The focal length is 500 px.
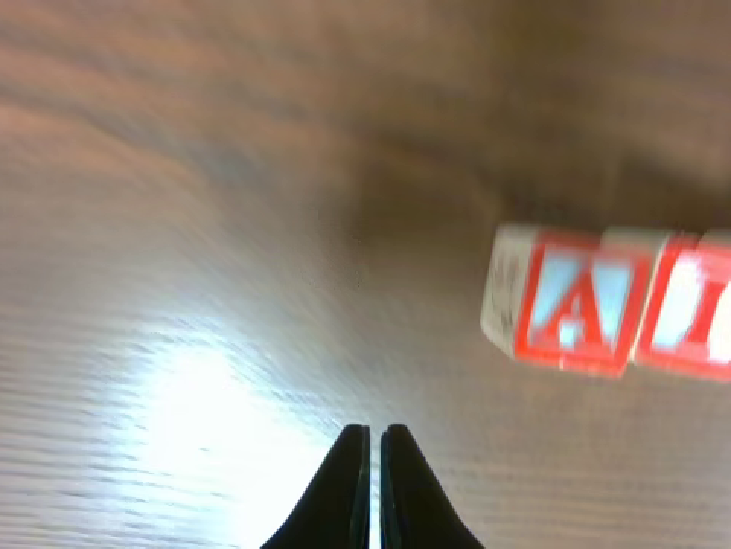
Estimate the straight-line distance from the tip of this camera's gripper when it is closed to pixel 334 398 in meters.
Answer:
0.052

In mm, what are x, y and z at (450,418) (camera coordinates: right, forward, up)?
(25, 148, -43)

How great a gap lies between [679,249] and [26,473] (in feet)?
0.617

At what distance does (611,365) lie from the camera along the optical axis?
0.115 metres

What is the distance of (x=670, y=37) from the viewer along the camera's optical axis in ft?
0.442

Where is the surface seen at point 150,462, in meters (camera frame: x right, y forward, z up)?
(-0.064, 0.147, -0.056)

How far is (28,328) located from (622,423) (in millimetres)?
178

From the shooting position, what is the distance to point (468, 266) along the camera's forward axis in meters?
0.142

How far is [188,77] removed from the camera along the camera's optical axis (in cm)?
13.3

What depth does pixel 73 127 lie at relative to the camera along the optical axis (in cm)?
13.4

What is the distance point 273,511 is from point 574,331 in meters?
0.104

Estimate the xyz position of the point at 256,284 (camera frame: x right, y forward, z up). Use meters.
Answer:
(-0.031, 0.141, -0.003)

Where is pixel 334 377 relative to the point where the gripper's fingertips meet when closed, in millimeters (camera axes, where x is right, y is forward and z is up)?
(-10, 50, 4)

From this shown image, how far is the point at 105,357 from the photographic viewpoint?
5.62 inches

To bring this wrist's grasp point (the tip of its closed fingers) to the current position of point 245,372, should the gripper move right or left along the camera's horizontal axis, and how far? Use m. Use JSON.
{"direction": "left", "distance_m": 0.035}

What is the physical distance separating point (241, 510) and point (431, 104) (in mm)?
132

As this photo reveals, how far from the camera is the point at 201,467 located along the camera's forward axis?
0.148m

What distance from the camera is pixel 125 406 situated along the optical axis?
0.145 m

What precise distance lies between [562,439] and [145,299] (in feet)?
0.429

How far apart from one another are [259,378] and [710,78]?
0.154 m

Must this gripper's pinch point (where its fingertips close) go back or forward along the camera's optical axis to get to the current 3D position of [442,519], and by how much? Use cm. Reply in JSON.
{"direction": "back", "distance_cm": 3.6}

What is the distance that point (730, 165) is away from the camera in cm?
14.0
